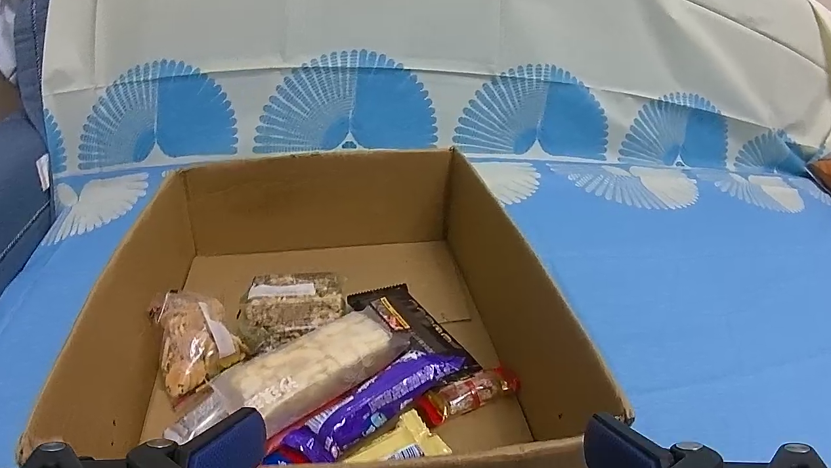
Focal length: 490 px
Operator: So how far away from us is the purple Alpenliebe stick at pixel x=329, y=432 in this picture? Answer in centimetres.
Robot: Approximately 27.1cm.
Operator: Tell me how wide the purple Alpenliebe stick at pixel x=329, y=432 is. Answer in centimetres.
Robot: About 2.7cm across.
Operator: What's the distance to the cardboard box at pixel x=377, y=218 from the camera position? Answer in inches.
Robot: Roughly 19.1in from the viewpoint.
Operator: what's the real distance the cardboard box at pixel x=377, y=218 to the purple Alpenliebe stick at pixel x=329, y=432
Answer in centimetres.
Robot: roughly 26.5cm
